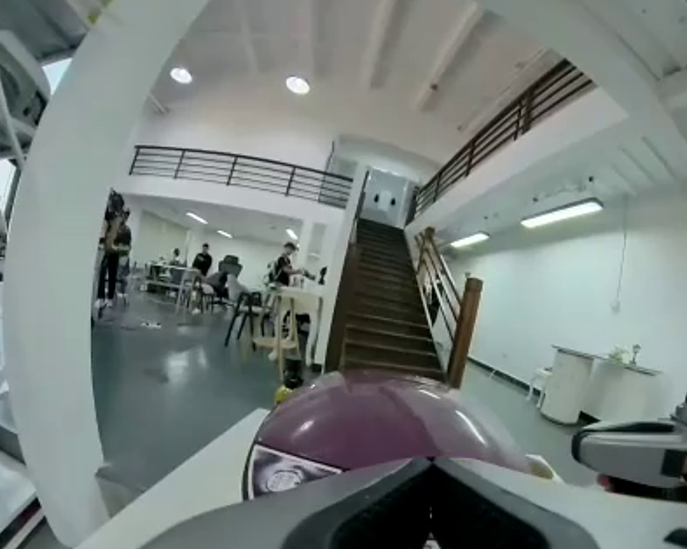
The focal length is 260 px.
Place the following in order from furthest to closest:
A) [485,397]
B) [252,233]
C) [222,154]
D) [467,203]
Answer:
1. [252,233]
2. [222,154]
3. [467,203]
4. [485,397]

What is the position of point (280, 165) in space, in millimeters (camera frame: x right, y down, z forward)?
(-1596, -2667, 6664)

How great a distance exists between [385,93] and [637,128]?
708.5 cm

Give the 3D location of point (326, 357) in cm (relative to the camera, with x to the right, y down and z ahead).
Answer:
(-19.4, 80.4, 256.3)

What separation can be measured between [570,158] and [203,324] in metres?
5.039

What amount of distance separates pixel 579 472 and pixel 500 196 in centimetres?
306.0

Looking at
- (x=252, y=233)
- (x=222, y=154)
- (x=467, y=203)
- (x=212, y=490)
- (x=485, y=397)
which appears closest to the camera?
(x=212, y=490)

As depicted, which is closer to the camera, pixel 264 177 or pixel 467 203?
pixel 467 203

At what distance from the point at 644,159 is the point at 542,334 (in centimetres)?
239.7

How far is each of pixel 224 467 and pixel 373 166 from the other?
8381 mm

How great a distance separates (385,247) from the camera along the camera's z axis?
5.439m

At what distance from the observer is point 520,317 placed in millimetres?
3294

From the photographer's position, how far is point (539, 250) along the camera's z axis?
3.187m

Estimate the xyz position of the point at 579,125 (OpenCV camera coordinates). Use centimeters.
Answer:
(174.5, -134.0, 149.5)

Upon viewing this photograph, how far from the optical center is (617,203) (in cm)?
195.4

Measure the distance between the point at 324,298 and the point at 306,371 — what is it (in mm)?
746

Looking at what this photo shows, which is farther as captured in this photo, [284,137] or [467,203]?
[284,137]

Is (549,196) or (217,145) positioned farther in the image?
(217,145)

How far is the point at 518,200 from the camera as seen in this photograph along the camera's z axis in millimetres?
3003

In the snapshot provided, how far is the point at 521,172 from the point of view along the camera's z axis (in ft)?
7.373

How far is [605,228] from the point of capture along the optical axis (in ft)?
6.855

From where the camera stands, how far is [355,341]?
3.016m

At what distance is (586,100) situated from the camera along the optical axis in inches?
55.85
